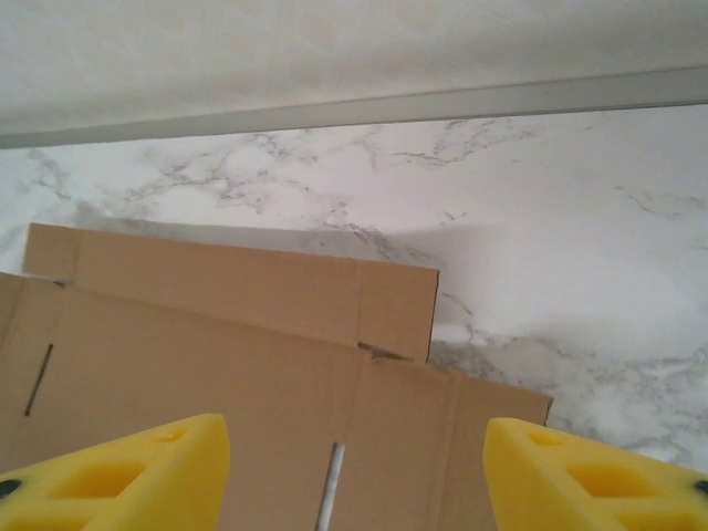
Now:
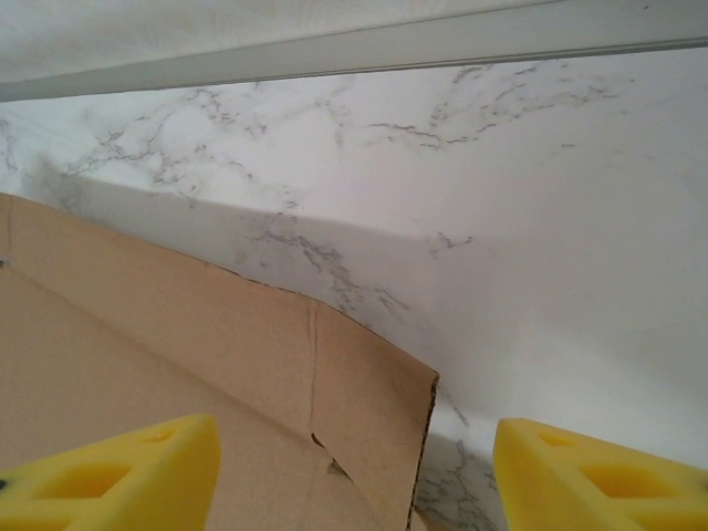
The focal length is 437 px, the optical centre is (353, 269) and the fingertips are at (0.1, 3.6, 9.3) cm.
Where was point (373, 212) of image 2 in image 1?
[401, 205]
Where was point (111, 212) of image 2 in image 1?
[180, 223]
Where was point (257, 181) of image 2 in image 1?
[313, 192]
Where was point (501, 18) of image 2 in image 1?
[470, 94]
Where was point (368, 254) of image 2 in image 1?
[400, 229]
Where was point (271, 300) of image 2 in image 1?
[325, 264]
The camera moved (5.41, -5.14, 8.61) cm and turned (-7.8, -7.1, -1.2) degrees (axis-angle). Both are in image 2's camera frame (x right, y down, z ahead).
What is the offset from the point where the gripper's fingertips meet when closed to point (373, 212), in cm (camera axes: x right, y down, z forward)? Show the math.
Match in image 1: (401, 205)
Lens distortion: small
With the camera's turn undone = (401, 205) rotated by (7.8, 7.1, 1.2) degrees = (461, 142)
Shift in x = 461 - 373 = 88 px
Pixels from centre = 461 - 353 = 108 px
Depth = (focal length * move right - pixels from centre * move ahead) / shift = (437 * 5.41 - 108 * 8.61) / 88 = (2364.17 - 929.88) / 88 = 1434.29 / 88 = 16.3 cm
Right of the camera = (x - centre x) * depth / focal length = (373 - 353) * 16.3 / 437 = 0.7 cm
Down from the camera = (y - centre y) * depth / focal length = (212 - 269) * 16.3 / 437 = -2.1 cm
Offset = (right, down, depth) - fingertips = (0.7, -2.1, 16.3) - (0.1, 3.6, 9.3) = (0.6, -5.7, 7.0) cm
Is that point where the fingertips would close? no
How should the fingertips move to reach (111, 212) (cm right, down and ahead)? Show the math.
Match in image 1: (180, 223)
Lens distortion: small
With the camera's turn undone = (180, 223) rotated by (7.8, 7.1, 1.2) degrees = (238, 162)
Shift in x = 238 - 111 = 127 px
Pixels from centre = 238 - 353 = -115 px
Depth = (focal length * move right - pixels from centre * move ahead) / shift = (437 * 5.41 - (-115) * 8.61) / 127 = (2364.17 - (-990.15)) / 127 = 3354.32 / 127 = 26.4 cm
Right of the camera ≈ -14.8 cm
Down from the camera ≈ -3.4 cm
Offset = (right, down, depth) - fingertips = (-14.8, -3.4, 26.4) - (0.1, 3.6, 9.3) = (-14.9, -7.0, 17.1) cm
Is that point where the fingertips would close? no
